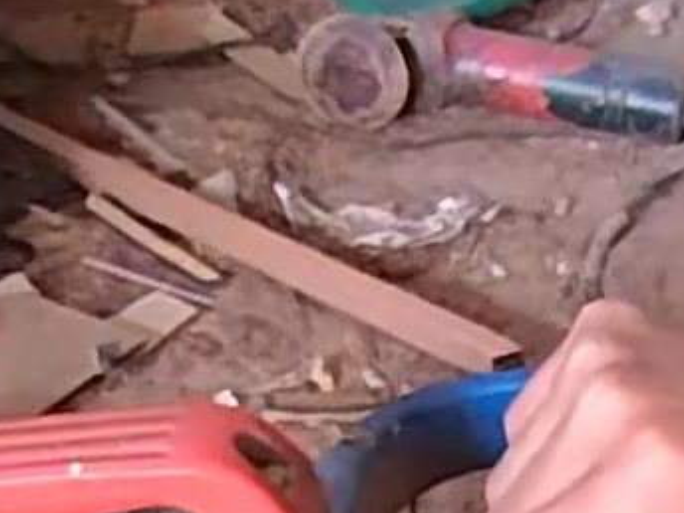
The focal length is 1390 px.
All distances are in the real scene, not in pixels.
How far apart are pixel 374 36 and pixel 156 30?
21.9cm

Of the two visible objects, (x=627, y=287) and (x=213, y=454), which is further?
(x=627, y=287)

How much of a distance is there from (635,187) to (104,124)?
1.286 feet

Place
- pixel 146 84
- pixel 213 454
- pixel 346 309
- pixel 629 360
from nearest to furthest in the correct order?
pixel 213 454 → pixel 629 360 → pixel 346 309 → pixel 146 84

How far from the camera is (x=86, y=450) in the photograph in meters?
0.329

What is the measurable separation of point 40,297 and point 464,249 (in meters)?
0.268

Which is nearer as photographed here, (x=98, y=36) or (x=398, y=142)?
(x=398, y=142)

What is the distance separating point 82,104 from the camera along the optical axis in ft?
3.485

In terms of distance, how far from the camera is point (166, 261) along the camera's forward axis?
0.888 meters

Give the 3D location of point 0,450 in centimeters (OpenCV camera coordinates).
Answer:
(-8.1, 4.6, 33.4)

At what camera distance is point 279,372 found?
0.804 metres

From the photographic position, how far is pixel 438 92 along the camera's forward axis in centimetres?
102.8

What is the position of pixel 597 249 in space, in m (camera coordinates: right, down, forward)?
(0.165, -0.005, 0.901)

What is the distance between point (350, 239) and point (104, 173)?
18.9cm

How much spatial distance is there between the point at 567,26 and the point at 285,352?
45.1 cm

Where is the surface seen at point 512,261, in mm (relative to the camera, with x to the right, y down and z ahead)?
(108, 3, 888)

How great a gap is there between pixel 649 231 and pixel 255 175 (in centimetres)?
27.2

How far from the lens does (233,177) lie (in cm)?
96.7

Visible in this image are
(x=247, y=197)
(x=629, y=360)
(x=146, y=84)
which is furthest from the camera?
(x=146, y=84)

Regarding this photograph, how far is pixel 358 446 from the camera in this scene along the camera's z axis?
40.0 centimetres

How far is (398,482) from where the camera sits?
409 mm

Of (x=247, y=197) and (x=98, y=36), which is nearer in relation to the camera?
(x=247, y=197)

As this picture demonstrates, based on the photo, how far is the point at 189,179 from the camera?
96.4cm
